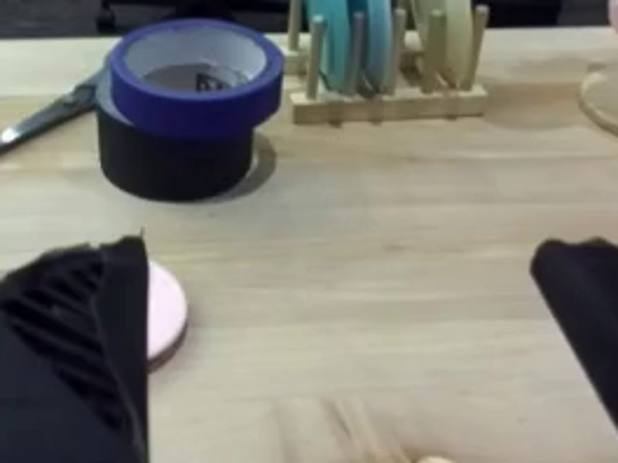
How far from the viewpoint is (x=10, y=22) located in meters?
2.55

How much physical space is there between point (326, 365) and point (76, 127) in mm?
245

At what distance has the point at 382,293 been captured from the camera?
0.44m

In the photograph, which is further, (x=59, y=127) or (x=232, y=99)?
(x=59, y=127)

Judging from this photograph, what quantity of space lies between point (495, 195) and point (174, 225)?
186 mm

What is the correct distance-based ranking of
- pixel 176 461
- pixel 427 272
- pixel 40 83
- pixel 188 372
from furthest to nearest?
pixel 40 83 > pixel 427 272 > pixel 188 372 > pixel 176 461

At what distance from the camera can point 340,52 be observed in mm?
519

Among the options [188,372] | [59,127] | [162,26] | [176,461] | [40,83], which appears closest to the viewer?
[176,461]

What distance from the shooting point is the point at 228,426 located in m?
0.36

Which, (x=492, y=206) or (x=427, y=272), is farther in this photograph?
(x=492, y=206)

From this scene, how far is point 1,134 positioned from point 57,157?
4.0 cm

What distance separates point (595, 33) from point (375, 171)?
0.28 meters

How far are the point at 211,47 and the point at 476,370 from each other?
0.766 feet

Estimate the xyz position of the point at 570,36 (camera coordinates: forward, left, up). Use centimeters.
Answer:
(69.5, -19.5, 15.0)

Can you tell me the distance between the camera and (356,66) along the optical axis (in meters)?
0.54

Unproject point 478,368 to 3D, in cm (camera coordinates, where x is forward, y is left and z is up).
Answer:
(40.7, -7.4, -6.1)

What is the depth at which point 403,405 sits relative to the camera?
0.39m

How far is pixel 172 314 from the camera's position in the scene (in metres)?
0.39

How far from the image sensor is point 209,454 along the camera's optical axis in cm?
35.1

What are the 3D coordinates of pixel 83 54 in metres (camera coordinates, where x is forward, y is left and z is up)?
(0.614, 0.167, 0.132)

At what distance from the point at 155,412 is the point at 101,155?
0.18 m

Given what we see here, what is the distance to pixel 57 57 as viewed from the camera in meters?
0.61

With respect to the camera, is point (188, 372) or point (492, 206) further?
point (492, 206)
